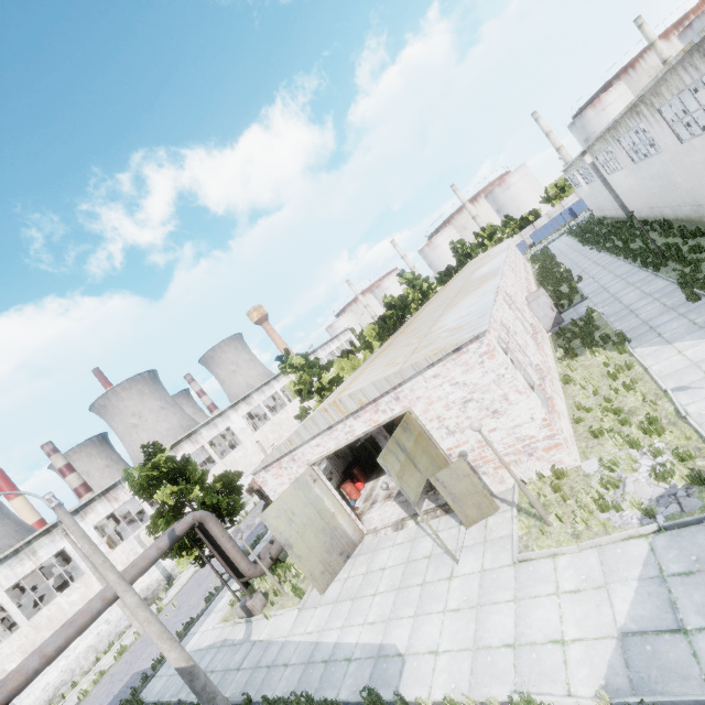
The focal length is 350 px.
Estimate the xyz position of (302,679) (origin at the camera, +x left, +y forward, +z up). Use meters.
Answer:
(1.49, 10.50, -9.73)

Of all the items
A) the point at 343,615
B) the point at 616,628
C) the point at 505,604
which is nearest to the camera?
the point at 616,628

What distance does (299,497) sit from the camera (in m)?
14.3

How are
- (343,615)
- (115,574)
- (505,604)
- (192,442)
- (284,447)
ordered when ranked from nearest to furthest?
(505,604)
(115,574)
(343,615)
(284,447)
(192,442)

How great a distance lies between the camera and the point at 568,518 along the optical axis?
30.0 feet

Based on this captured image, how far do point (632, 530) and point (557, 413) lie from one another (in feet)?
15.5

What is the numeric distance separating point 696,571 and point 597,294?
64.9 feet

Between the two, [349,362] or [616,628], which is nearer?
[616,628]

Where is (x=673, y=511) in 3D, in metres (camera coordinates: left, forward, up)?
(-6.85, 7.52, -3.39)

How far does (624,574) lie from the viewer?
7113 millimetres

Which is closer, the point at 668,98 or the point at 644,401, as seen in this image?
the point at 644,401

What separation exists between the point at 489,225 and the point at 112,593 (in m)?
86.3

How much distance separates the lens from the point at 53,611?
968 inches

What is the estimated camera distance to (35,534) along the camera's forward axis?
2564 cm

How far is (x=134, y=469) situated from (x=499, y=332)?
17.9 metres

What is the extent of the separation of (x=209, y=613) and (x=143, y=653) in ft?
18.5

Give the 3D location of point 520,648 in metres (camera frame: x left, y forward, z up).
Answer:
(-3.43, 7.21, -6.05)

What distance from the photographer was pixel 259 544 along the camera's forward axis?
78.1 ft

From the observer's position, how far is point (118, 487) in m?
31.0

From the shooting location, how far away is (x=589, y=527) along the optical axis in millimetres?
8516

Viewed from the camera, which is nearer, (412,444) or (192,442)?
(412,444)

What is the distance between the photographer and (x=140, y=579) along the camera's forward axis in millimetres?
28797

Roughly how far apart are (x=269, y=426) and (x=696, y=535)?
142 feet
